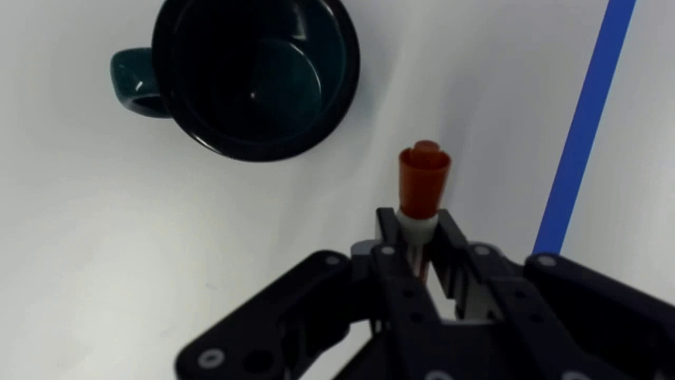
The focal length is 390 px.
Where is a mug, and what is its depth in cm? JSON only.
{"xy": [244, 72], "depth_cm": 26.1}
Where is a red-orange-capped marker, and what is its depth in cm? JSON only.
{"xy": [425, 161], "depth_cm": 14.1}
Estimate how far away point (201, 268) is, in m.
0.276
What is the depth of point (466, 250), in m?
0.126
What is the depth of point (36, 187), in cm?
26.1
